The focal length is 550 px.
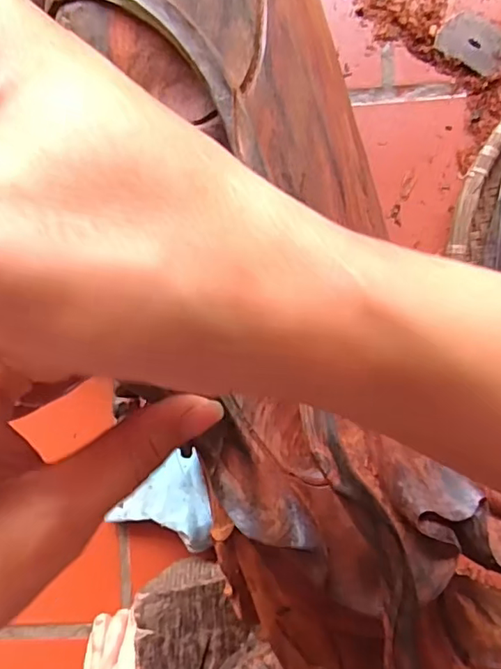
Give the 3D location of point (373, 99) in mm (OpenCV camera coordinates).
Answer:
(96, -184, 436)

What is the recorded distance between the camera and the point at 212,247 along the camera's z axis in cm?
8.9

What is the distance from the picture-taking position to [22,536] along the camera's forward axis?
138mm

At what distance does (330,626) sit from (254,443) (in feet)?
0.30

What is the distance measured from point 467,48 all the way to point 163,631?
1.547 ft

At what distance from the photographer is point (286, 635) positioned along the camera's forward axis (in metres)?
0.23

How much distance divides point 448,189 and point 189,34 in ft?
0.97

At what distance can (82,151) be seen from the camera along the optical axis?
83mm

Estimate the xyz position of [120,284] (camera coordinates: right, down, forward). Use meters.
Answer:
(-0.020, -0.007, 0.083)

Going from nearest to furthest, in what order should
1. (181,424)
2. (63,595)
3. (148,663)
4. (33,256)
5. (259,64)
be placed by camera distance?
1. (33,256)
2. (181,424)
3. (259,64)
4. (148,663)
5. (63,595)

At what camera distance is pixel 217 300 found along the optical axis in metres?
0.09

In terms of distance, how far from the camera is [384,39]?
0.43 metres

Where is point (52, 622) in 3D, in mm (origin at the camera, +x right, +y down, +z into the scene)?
(-156, 226, 422)

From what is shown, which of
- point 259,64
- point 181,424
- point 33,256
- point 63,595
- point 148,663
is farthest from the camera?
point 63,595

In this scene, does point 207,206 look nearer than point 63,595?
Yes

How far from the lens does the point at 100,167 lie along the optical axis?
0.275 ft

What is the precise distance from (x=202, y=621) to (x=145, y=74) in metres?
0.33

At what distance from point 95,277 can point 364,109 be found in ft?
1.33

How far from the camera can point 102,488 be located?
151mm

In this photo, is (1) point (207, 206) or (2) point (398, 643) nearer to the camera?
(1) point (207, 206)

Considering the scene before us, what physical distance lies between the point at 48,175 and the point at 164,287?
2.3 cm

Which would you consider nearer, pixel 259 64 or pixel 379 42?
pixel 259 64

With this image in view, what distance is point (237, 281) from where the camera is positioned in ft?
0.30
